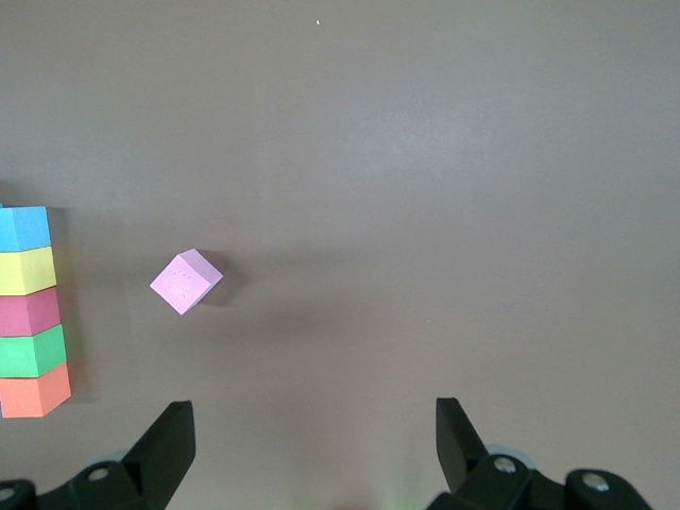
Operator: How far past the fingertips, in the pointing direction, is the pink cube at pixel (x=189, y=276) in centimetres? No need to be exact. Reply in plain English.
Robot: The forward distance from the fingertips along the gripper's axis to the pink cube at pixel (x=189, y=276) is 40 cm.
Operator: Quick one: is the pink cube at pixel (x=189, y=276) leftward of the tool tip?
Robot: Yep.
